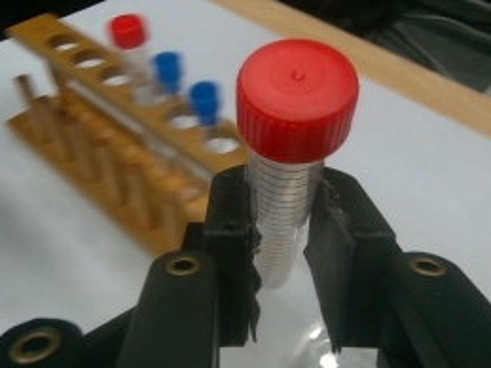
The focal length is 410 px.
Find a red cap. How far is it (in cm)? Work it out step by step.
Pixel: (298, 78)
Edges: (297, 40), (297, 162)
Span in pixels = 162 - 40 = 122 px
Physical span ~ 1.8 cm
Distance = focal length * physical span / span in pixels = 410 * 1.8 / 122 = 6.0 cm
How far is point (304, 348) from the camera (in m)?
0.242
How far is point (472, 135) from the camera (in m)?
0.374
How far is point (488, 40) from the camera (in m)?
1.711
